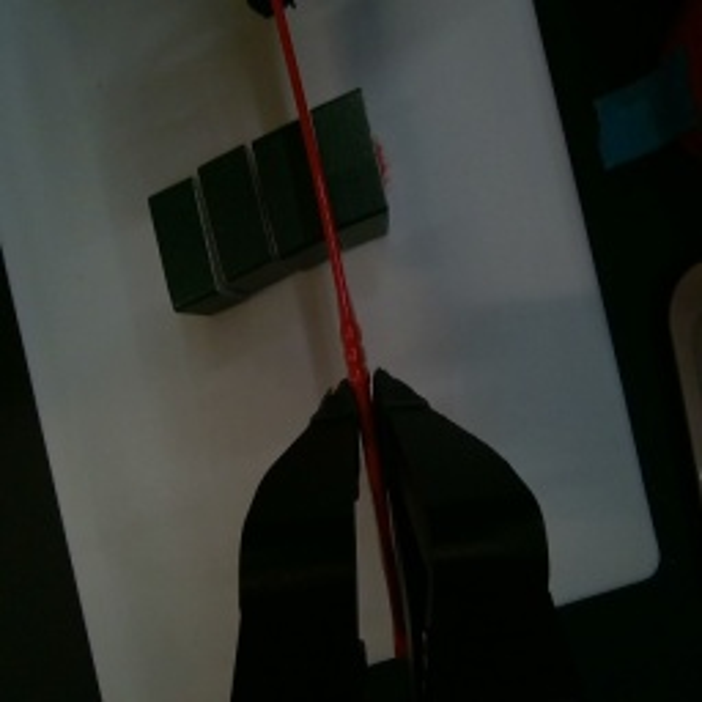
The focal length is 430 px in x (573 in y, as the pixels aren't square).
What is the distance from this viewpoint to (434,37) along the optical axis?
192 millimetres

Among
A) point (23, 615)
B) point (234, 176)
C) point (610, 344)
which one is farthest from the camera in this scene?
point (23, 615)

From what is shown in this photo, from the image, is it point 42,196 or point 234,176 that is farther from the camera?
point 42,196

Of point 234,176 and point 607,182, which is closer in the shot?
point 234,176

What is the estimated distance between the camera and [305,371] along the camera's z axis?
0.649 ft

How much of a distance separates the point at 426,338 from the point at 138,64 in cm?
16.8

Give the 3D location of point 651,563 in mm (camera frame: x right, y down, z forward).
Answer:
(129, 69, 185)

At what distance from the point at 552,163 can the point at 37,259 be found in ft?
0.809

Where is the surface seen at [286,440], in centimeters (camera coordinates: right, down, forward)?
(-3.1, 3.1, 19.9)

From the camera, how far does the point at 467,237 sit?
0.191m

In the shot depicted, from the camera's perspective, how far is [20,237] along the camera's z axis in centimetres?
21.0

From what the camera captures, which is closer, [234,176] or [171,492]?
[234,176]

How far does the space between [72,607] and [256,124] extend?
0.653ft

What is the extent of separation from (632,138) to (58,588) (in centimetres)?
31.3

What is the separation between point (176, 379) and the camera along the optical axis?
204 millimetres

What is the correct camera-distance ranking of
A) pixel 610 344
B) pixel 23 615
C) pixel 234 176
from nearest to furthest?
pixel 234 176 → pixel 610 344 → pixel 23 615

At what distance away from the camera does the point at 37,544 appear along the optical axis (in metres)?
0.212

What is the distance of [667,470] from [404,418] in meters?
0.152

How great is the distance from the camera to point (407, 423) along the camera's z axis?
10.2 centimetres

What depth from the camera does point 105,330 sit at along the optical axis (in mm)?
207

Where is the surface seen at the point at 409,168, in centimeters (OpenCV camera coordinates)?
(2.5, -6.2, 19.3)

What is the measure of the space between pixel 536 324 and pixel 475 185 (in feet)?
0.176

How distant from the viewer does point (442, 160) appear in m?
0.192
